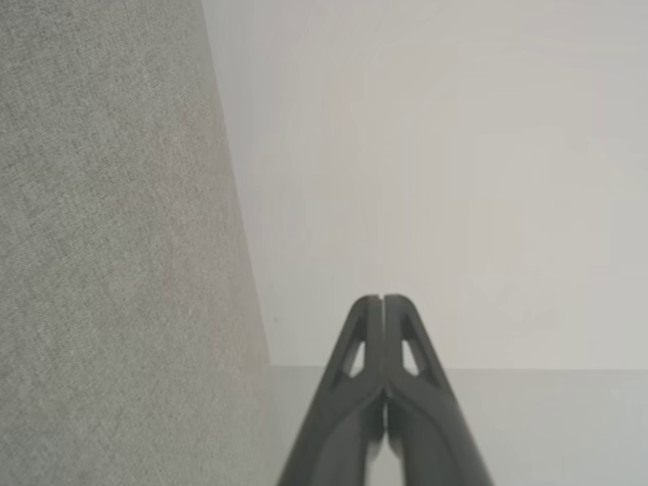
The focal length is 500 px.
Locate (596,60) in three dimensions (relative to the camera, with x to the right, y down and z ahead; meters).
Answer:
(0.272, -0.184, 0.475)

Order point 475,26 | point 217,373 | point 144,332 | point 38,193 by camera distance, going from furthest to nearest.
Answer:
1. point 475,26
2. point 217,373
3. point 144,332
4. point 38,193

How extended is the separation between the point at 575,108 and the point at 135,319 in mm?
463

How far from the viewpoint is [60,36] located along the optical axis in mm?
215

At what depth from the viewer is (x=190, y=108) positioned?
1.140 feet

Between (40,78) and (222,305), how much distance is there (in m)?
0.22

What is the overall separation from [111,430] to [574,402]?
0.73m

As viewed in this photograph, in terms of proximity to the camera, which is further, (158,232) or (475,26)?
(475,26)

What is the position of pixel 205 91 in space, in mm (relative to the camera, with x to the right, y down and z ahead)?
(-84, -108, 378)

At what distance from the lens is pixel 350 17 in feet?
1.66

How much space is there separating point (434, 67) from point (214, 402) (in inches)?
15.00

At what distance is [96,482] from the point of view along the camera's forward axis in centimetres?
22.5

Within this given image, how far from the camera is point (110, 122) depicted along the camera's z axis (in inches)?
9.70

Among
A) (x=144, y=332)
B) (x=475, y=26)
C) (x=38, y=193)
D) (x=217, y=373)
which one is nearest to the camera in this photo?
(x=38, y=193)

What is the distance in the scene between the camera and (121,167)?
0.835ft

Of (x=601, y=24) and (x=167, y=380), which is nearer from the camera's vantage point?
(x=167, y=380)

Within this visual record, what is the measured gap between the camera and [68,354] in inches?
8.30

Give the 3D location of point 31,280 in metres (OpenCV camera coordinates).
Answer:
(-0.105, 0.014, 0.194)

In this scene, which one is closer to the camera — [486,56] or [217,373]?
[217,373]

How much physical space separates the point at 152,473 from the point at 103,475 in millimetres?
43

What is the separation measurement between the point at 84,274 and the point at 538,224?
0.49 m

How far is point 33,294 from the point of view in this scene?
7.66 inches

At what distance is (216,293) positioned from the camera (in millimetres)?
376
